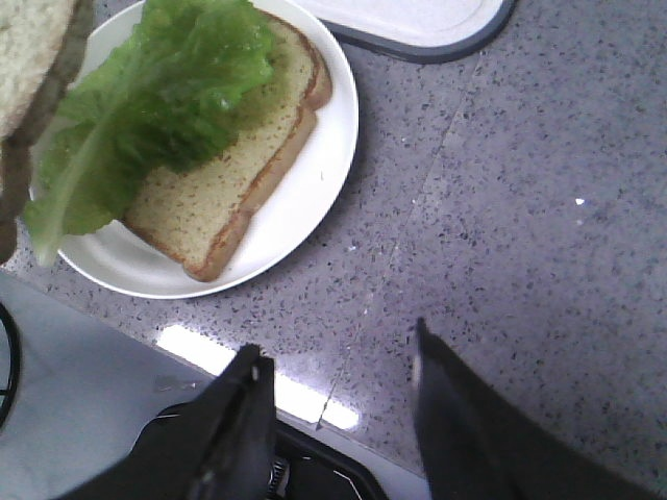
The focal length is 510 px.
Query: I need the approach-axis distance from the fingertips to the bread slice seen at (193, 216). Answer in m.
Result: 0.147
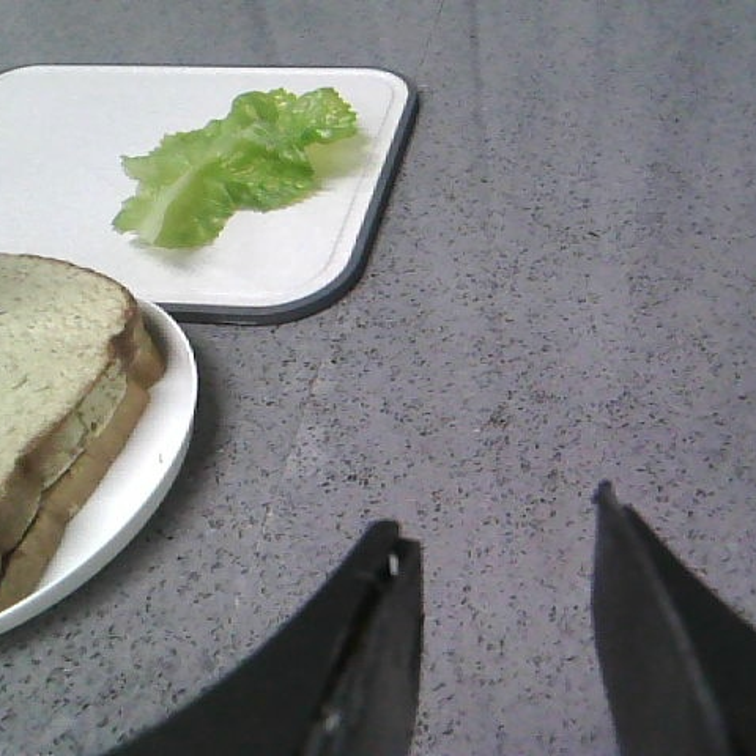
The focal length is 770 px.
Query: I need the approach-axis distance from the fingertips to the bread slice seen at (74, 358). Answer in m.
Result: 0.189
